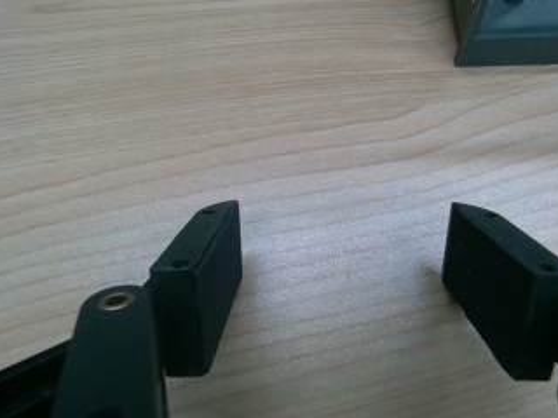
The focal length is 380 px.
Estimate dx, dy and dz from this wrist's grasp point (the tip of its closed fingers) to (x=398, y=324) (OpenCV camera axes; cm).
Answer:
(1.5, 2.5, -1.0)

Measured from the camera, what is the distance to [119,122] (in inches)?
5.70

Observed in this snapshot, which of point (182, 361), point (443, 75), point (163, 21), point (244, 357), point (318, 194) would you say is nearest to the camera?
point (182, 361)

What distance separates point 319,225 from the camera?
11.8 cm

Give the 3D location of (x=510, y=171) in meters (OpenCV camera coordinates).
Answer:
(0.078, -0.013, 0.122)

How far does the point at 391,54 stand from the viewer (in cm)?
15.3

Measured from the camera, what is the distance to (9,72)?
162 millimetres

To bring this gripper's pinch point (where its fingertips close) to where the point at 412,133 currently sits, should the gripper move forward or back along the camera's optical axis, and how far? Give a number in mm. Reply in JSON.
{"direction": "forward", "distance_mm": 20}

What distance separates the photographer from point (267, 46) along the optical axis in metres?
0.160

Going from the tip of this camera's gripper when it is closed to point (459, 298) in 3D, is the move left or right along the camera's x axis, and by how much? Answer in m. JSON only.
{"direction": "right", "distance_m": 0.027}

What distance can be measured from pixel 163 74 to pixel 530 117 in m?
0.143

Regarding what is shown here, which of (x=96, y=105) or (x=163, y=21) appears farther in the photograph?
(x=163, y=21)

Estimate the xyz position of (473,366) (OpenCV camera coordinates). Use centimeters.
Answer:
(5.2, 4.2, 9.6)

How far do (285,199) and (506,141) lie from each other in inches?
3.21

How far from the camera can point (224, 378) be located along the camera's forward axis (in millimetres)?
100

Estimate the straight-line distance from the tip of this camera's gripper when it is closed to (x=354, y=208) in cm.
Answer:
1.2

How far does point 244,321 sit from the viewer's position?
0.107m

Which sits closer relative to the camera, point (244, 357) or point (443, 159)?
point (244, 357)

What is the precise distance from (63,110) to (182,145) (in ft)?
0.168

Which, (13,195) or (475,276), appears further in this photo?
(13,195)

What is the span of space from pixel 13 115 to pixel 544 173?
0.194 m

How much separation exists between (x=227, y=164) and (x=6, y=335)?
80 millimetres

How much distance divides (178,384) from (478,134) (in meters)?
0.125

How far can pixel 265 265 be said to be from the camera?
0.114m

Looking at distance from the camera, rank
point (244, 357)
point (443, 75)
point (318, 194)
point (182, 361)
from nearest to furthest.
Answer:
point (182, 361) < point (244, 357) < point (318, 194) < point (443, 75)

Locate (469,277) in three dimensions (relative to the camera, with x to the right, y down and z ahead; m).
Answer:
(0.042, 0.015, 0.080)

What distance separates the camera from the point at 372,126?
0.135 metres
